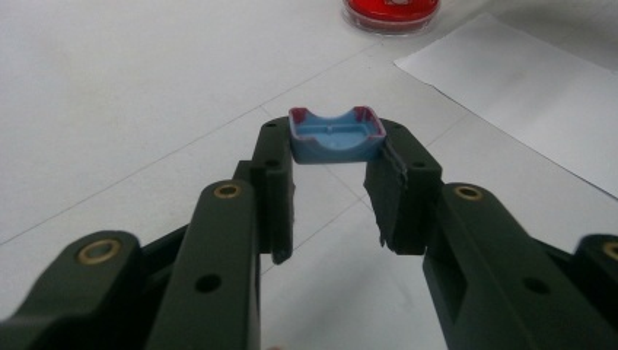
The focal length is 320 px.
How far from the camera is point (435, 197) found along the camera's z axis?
0.086 meters

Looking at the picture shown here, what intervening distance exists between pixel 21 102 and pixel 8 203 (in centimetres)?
8.6

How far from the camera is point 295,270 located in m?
0.144

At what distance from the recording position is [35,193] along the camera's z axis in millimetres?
169

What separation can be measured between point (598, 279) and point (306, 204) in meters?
0.118

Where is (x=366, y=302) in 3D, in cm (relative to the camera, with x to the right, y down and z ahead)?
(2.4, 5.4, 13.5)

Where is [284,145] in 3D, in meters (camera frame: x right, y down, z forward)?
(-0.008, -0.009, 0.099)

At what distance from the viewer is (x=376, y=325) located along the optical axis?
12.9 centimetres

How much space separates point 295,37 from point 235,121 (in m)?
0.100

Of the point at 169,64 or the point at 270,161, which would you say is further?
the point at 169,64

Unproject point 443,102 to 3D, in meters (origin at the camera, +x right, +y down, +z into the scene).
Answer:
(0.088, -0.047, 0.206)

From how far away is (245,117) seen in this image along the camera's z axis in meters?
0.201

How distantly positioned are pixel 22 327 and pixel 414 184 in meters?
0.082

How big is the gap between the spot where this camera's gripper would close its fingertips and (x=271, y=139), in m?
0.019

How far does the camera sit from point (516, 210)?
0.521 feet

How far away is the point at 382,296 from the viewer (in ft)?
0.447

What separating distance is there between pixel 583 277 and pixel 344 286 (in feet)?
0.294

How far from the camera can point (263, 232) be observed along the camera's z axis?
8.8cm

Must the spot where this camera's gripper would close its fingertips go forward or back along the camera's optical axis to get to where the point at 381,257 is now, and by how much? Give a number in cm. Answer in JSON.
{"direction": "forward", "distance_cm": 3.9}

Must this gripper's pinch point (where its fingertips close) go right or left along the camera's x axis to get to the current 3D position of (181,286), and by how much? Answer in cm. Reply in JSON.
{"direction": "left", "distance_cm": 2.6}

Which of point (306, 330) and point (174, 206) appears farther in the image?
point (174, 206)

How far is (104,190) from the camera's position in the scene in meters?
0.170

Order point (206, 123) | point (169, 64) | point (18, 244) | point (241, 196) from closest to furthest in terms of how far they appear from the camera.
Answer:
1. point (241, 196)
2. point (18, 244)
3. point (206, 123)
4. point (169, 64)

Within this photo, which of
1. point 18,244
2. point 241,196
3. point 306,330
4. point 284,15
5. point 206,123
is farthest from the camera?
point 284,15

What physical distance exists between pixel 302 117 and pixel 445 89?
0.459ft

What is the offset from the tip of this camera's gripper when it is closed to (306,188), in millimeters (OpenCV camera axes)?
(-6, 12, 61)

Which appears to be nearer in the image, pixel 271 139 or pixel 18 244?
pixel 271 139
